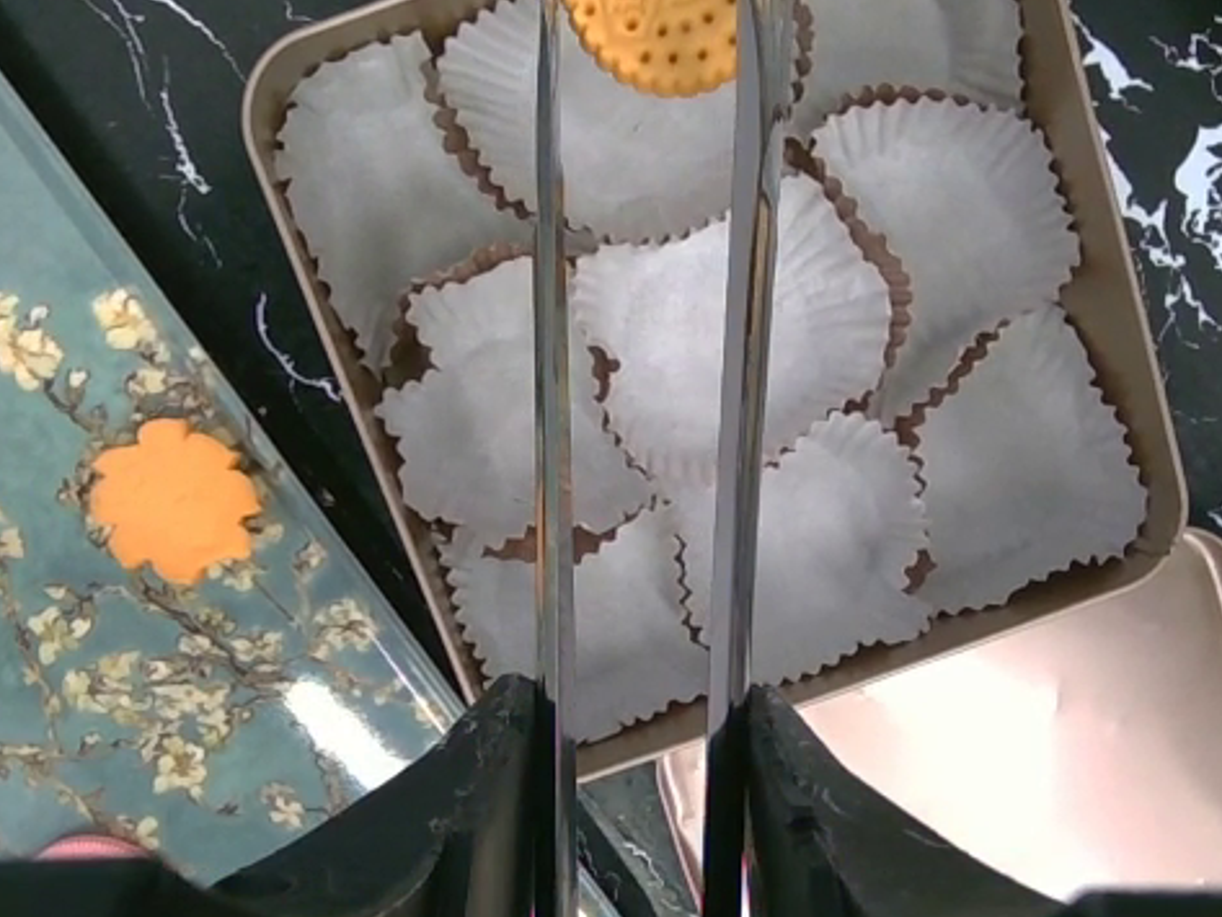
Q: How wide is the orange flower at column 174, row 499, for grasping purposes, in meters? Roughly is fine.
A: Approximately 0.04 m.
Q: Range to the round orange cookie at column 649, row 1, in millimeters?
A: Approximately 146 mm.
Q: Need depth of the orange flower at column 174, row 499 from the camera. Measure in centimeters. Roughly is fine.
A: Approximately 27 cm.
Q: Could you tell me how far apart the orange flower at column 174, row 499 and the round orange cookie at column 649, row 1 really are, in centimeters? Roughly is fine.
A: Approximately 19 cm.
